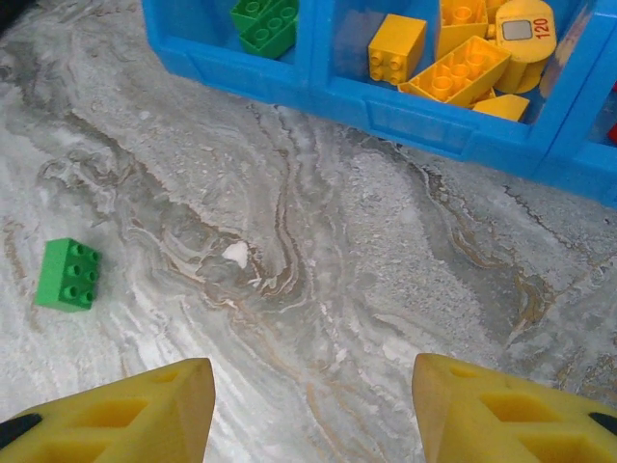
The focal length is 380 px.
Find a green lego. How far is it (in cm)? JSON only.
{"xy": [69, 275], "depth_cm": 26.8}
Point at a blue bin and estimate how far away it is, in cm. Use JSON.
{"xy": [560, 149], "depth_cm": 20.3}
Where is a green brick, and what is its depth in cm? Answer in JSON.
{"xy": [245, 13], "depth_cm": 35.7}
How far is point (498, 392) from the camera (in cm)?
7.0
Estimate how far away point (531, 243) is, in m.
0.244
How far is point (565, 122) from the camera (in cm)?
19.6
